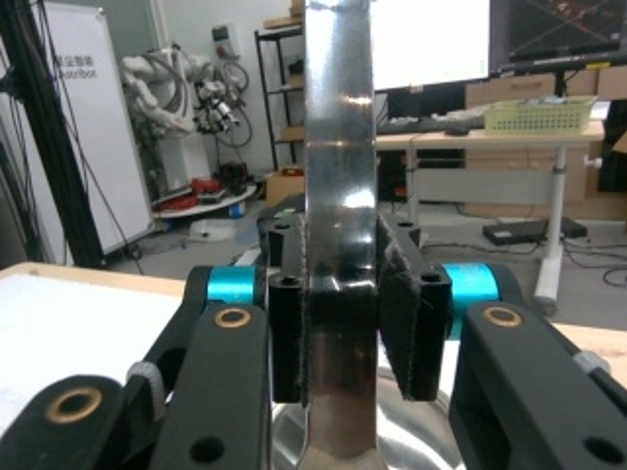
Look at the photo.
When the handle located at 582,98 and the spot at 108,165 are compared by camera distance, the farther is the spot at 108,165.
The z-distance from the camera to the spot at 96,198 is 2.3 metres.
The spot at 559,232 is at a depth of 1.7 metres.
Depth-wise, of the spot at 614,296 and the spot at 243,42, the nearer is the spot at 614,296.
